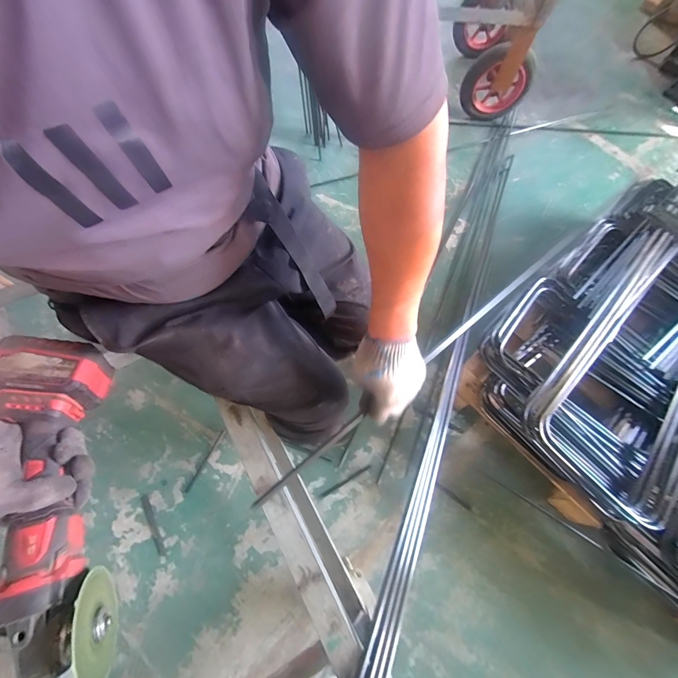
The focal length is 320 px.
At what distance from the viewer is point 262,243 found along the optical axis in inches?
19.03

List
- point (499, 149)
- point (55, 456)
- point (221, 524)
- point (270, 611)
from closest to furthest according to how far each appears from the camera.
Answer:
point (55, 456), point (270, 611), point (221, 524), point (499, 149)

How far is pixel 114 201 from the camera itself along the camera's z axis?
0.230 metres

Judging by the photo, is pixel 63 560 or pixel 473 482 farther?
pixel 473 482

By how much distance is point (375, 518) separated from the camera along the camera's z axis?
0.966 metres

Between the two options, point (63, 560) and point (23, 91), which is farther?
point (63, 560)

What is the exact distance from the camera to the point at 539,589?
905 millimetres

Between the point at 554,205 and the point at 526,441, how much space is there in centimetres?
111.7

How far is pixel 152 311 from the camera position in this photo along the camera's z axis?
42.4 cm

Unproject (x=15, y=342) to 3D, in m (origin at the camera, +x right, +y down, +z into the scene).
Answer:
(-0.422, 0.005, 0.423)

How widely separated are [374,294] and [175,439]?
0.923m

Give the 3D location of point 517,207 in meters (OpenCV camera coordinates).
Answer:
(0.797, -0.587, 1.447)

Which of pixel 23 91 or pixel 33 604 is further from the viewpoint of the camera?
pixel 33 604

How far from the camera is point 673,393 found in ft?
2.771

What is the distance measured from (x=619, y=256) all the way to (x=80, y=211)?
52.61 inches

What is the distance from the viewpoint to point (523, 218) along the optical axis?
141.9 centimetres

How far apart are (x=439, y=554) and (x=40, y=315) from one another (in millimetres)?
1531

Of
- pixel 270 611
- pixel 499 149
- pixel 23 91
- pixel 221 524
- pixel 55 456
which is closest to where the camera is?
pixel 23 91

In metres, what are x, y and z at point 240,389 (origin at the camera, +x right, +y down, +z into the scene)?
(-0.140, 0.072, 0.462)

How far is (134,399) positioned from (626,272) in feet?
5.265

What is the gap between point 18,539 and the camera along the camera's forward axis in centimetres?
33.0

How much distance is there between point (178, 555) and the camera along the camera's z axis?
3.049 feet

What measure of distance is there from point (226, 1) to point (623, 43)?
2508 millimetres
